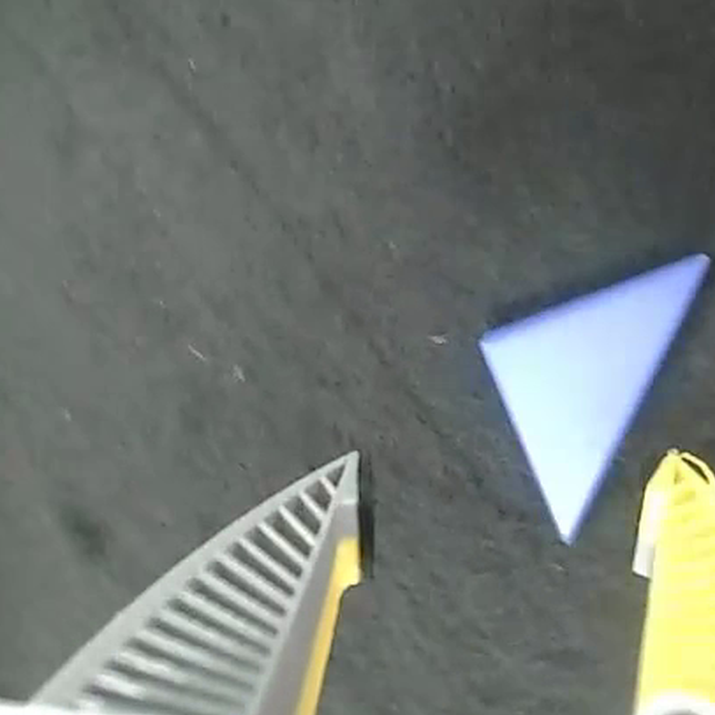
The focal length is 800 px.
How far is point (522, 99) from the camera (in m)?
0.159
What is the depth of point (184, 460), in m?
0.206
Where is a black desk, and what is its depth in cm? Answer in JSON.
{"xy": [127, 206], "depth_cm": 19.6}
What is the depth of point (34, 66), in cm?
19.2
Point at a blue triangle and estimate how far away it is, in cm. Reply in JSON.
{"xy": [596, 367], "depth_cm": 16.2}
